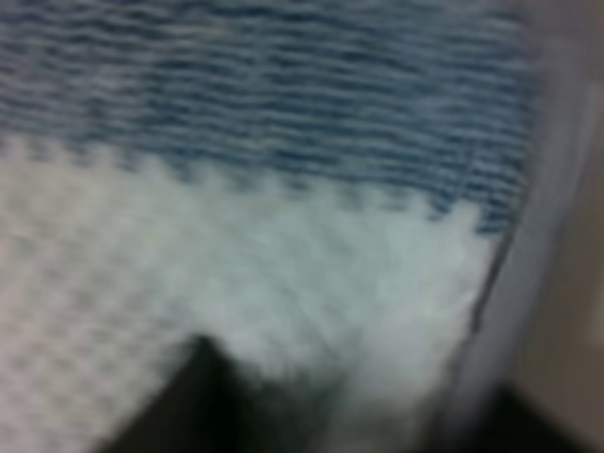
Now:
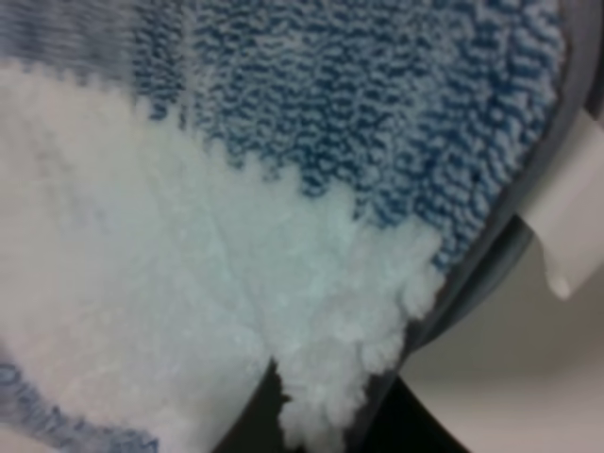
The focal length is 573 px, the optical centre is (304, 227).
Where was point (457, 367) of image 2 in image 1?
out of view
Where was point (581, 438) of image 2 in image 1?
out of view
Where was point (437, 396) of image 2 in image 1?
out of view
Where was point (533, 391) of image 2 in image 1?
out of view
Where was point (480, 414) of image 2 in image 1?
out of view
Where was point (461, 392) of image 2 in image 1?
out of view
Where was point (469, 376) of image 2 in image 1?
out of view
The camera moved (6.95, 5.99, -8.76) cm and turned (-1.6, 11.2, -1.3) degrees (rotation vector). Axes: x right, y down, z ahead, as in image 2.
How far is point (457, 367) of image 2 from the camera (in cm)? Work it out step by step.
In image 1: out of view, so can't triangulate
Estimated depth ≈ 23.6 cm
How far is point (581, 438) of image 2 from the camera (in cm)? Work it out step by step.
In image 1: out of view, so can't triangulate
Estimated depth ≈ 24.4 cm
